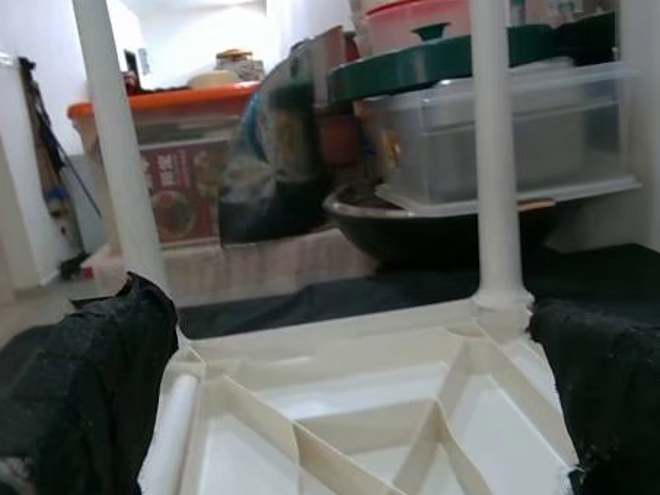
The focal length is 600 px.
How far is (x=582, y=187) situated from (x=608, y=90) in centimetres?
11.3

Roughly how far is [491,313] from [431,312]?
0.181 feet

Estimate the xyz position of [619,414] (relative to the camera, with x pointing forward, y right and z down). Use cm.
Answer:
(7.8, 3.8, 2.2)

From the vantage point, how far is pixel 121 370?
81 millimetres

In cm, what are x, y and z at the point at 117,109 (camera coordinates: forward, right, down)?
(49.3, -17.7, -11.5)

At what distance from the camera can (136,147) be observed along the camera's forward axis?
20.12 inches

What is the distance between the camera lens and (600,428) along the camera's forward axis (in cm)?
8.2

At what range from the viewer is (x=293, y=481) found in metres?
0.384

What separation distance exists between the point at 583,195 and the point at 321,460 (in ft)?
1.565

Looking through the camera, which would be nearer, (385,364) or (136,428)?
(136,428)

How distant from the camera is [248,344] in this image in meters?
0.557

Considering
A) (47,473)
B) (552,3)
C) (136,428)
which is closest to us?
(47,473)

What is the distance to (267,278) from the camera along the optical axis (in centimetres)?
109.0

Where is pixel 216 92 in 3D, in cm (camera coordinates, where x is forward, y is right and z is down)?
(103.8, -19.8, -27.1)

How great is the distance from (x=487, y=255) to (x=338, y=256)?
554mm

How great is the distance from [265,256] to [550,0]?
2.000ft

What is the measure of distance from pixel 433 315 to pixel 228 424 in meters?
0.216

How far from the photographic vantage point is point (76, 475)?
2.65 inches

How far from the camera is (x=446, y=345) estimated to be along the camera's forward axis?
1.703 ft

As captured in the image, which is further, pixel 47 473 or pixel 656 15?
pixel 656 15

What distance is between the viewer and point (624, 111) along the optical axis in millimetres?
697

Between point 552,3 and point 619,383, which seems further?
point 552,3

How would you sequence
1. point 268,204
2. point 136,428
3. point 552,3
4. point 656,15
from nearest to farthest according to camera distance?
point 136,428, point 656,15, point 552,3, point 268,204
